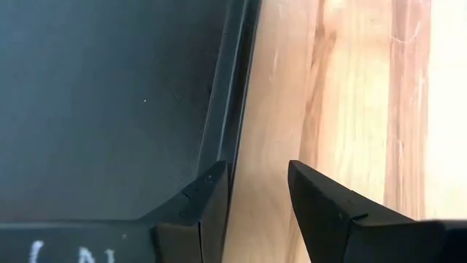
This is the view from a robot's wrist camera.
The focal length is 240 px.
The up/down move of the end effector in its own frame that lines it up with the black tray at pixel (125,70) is 4.3 centimetres up.
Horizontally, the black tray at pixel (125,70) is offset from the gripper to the left.
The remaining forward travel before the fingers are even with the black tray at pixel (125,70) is 4.6 centimetres.
